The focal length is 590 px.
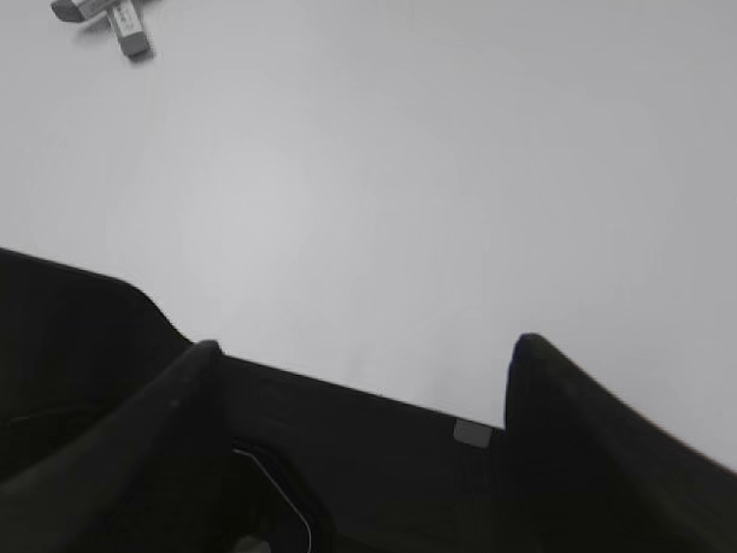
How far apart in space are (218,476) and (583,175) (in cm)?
29.2

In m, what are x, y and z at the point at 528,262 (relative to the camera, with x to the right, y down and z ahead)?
(0.089, -0.008, 0.329)

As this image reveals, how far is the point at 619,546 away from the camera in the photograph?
0.075 m

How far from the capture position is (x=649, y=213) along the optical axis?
337 millimetres

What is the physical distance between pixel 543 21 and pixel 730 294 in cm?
19.6

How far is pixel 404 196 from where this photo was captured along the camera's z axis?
1.108 ft

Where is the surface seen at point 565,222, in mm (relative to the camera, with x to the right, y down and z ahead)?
(112, -31, 335)

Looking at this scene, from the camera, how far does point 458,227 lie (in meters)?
0.334

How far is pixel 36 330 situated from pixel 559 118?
32.2 cm

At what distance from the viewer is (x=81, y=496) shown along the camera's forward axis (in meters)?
0.070

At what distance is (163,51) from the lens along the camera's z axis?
0.359 meters

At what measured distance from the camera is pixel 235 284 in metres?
0.325

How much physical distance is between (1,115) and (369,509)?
748 millimetres

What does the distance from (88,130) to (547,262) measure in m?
0.274

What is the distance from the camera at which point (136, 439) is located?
0.083 meters

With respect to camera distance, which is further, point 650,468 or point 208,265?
point 208,265

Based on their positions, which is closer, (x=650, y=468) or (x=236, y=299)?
(x=650, y=468)

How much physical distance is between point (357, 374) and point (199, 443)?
0.214 meters

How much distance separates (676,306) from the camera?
32.4 cm

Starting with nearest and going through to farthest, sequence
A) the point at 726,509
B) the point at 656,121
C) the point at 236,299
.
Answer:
the point at 726,509, the point at 236,299, the point at 656,121

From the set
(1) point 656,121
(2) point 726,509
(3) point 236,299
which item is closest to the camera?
(2) point 726,509

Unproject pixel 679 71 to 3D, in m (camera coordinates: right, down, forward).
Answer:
(0.191, -0.126, 0.359)
